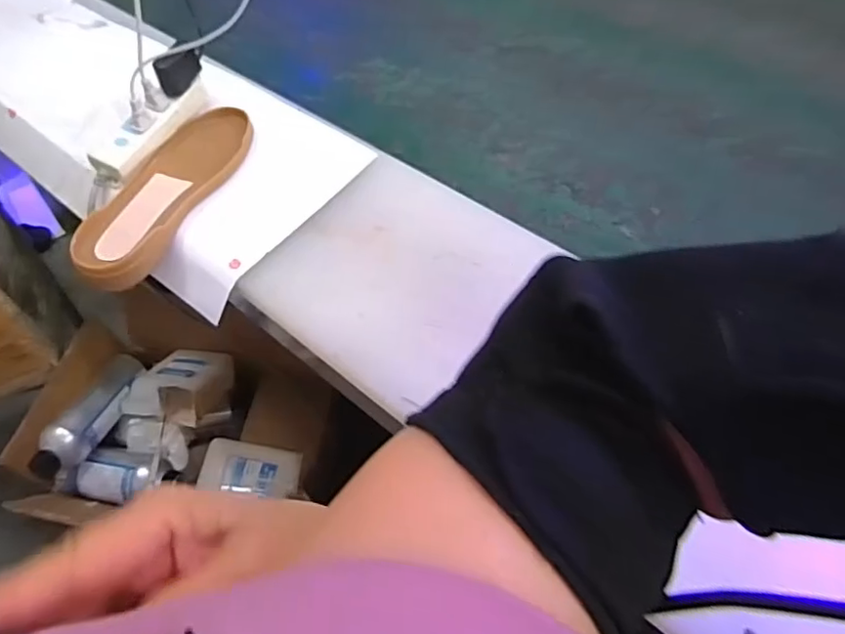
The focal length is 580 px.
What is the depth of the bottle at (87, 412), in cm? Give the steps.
Edges: (130, 355), (42, 479)
Physical size ≈ 26.5 cm
Size in the image = √((130 - 42)² + (479 - 355)²) = 152 px
Distance from the camera = focal length · physical size / size in the image = 580 · 26.5 / 152 = 101.1 cm
